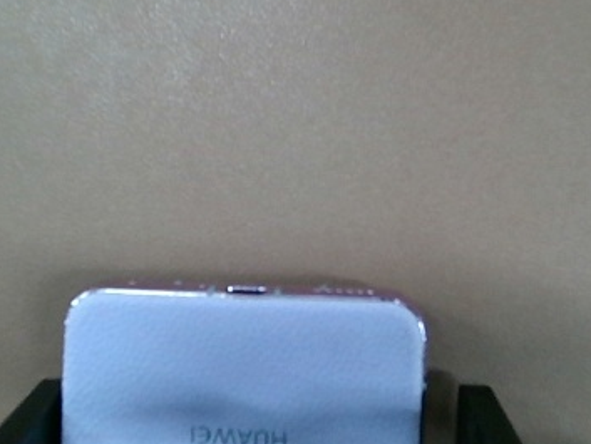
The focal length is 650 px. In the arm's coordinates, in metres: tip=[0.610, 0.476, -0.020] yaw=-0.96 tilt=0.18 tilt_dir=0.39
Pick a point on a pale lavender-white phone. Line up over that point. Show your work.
Pale lavender-white phone: at (243, 421)
Where the gripper would land: (272, 399)
Offset right in the picture ≈ -0.005 m
Offset up in the picture ≈ 0.006 m, ignoring height (the point only appears below the landing spot because of the viewpoint)
Picture right, in the arm's axes = (cos(yaw), sin(yaw)) = (cos(-0.96), sin(-0.96)) = (0.574, -0.819)
Picture up, in the arm's axes = (-sin(yaw), cos(yaw)) = (0.819, 0.574)
Move = offset right · picture right + offset up · picture up = -0.005 · (0.574, -0.819) + 0.006 · (0.819, 0.574) = (0.002, 0.008) m
Goal = tip + move = (0.610, 0.476) + (0.002, 0.008) = (0.612, 0.484) m
Distance to move = √(0.002² + 0.008²) = 0.008 m
Lined up before the move (within 0.02 m)? 0.008 < 0.02, so yes
